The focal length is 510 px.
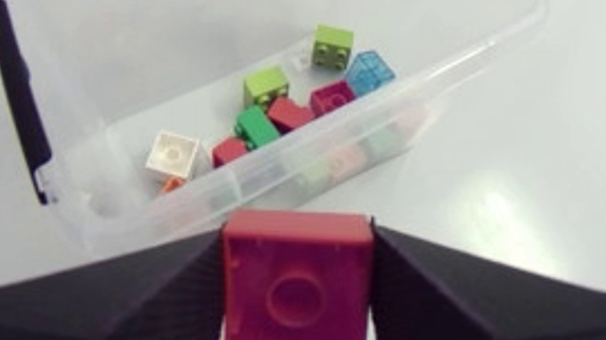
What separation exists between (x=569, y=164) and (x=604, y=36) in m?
0.198

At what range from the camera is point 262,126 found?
366 millimetres

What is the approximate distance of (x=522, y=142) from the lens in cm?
42.6

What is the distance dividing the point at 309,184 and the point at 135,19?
0.525ft

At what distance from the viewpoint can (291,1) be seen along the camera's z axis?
0.388m

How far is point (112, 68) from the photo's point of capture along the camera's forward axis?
1.103 feet

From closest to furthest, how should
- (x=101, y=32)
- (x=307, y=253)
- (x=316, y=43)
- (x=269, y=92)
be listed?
(x=307, y=253) < (x=101, y=32) < (x=269, y=92) < (x=316, y=43)

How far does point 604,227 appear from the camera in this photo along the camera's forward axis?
1.304 ft

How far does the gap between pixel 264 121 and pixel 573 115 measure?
0.305 m

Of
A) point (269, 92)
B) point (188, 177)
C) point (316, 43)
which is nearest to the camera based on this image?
point (188, 177)

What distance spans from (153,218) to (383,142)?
0.187 meters

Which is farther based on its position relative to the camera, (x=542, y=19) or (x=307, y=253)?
(x=542, y=19)

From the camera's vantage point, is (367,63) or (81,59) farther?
(367,63)

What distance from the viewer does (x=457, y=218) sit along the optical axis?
1.280ft

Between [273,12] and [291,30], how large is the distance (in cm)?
3.2

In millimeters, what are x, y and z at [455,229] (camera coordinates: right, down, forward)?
(119, 48, 386)

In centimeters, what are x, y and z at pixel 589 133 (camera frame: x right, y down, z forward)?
(28.0, -2.9, 43.9)

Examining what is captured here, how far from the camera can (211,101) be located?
1.338 ft

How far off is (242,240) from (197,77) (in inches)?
12.59

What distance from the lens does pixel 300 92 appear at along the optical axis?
421 millimetres

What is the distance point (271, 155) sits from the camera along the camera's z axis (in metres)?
0.201

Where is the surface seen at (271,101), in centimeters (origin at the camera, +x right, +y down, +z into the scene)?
(-2.4, -5.2, 38.8)

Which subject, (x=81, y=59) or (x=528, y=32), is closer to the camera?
(x=528, y=32)
